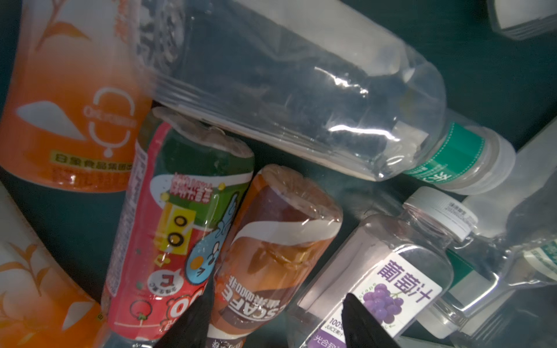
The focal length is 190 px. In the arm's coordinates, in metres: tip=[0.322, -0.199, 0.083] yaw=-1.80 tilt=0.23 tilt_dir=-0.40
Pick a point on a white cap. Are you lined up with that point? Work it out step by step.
White cap: pixel (428, 199)
Going straight down, the gripper lands at: (272, 282)
Error right in the picture ≈ 0.109 m
Error up in the picture ≈ 0.033 m
Picture right, in the arm's axes = (cos(yaw), sin(yaw)) = (cos(-1.80), sin(-1.80)) = (-0.227, -0.974)
Picture up, in the arm's axes = (-sin(yaw), cos(yaw)) = (0.974, -0.227)
Move = error right × picture right + error up × picture up = 0.109 × (-0.227, -0.974) + 0.033 × (0.974, -0.227) = (0.007, -0.114) m
Goal = tip + move = (0.322, -0.199) + (0.007, -0.114) = (0.329, -0.313) m
Distance to move = √(0.007² + (-0.114)²) = 0.114 m
Lined up (within 0.02 m)? 0.114 ≥ 0.02, so no
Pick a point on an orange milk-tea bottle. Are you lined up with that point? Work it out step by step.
Orange milk-tea bottle: pixel (76, 109)
Going straight down, the gripper lands at: (272, 282)
Error right in the picture ≈ -0.088 m
Error up in the picture ≈ 0.084 m
Picture right, in the arm's axes = (cos(yaw), sin(yaw)) = (cos(-1.80), sin(-1.80)) = (-0.227, -0.974)
Picture up, in the arm's axes = (-sin(yaw), cos(yaw)) = (0.974, -0.227)
Move = error right × picture right + error up × picture up = -0.088 × (-0.227, -0.974) + 0.084 × (0.974, -0.227) = (0.102, 0.067) m
Goal = tip + move = (0.322, -0.199) + (0.102, 0.067) = (0.424, -0.132) m
Distance to move = √(0.102² + 0.067²) = 0.122 m
Lined up (within 0.02 m)? 0.122 ≥ 0.02, so no
